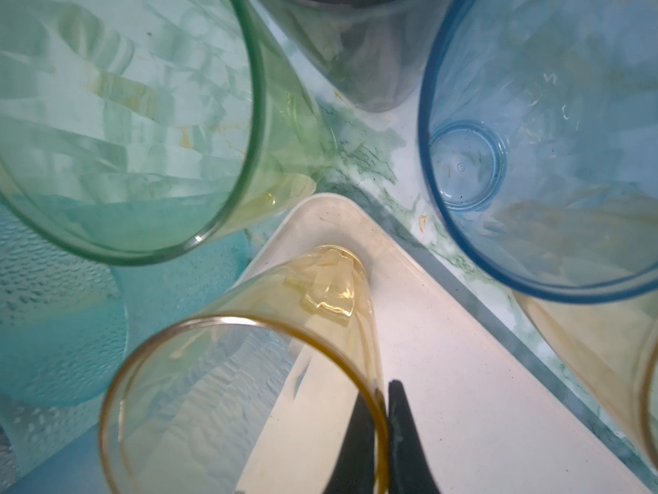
Operator: distance from camera to the point at (358, 19)? Measure in mm.
Robot: approximately 67 millimeters
Operator: What's the depth to the point at (399, 19)? Measure in mm.
Robot: approximately 68 millimeters
Operator: So how far is the point at (617, 336) from the point at (358, 19)? Measure in mm.
Robot: approximately 110 millimeters
Operator: What's the range from the camera to the point at (413, 275)? Measure in mm.
Robot: approximately 209 millimeters
Operator: What's the range from the camera to the point at (397, 478)? Measure in mm.
Robot: approximately 60 millimeters
Operator: What's the range from the camera to the point at (434, 359)? Measure in mm.
Robot: approximately 218 millimeters
Operator: Given 30 millimeters, is the point at (617, 336) nearer the camera than that? Return a boolean.
Robot: false
